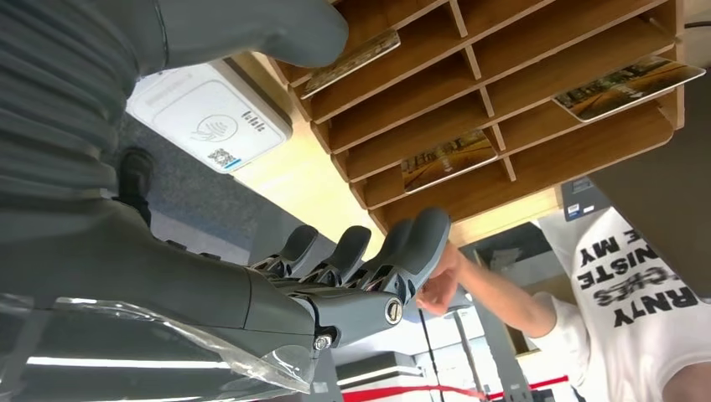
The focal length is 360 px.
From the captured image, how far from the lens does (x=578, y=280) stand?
0.785 meters

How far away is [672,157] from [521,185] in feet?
0.522

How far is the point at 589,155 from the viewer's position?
230 millimetres

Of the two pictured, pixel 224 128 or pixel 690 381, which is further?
pixel 690 381

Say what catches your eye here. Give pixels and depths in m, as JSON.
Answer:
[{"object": "white card reader", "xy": [210, 113], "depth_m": 0.278}]

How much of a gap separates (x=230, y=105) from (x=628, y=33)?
261 mm

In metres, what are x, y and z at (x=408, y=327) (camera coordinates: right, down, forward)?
(0.634, 1.437, 4.254)

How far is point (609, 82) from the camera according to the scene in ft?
0.634

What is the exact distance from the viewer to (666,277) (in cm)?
66.6

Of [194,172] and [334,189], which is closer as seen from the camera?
[334,189]

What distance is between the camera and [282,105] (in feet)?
1.029

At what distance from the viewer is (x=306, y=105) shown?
0.727ft

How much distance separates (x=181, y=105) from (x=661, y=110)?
0.321m

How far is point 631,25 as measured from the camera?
0.202 m

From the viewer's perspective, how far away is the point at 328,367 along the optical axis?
1130mm

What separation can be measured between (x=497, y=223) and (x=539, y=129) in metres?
0.387

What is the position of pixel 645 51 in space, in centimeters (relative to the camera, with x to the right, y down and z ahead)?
(15.6, -8.3, 19.2)

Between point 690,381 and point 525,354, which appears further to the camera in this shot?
point 525,354
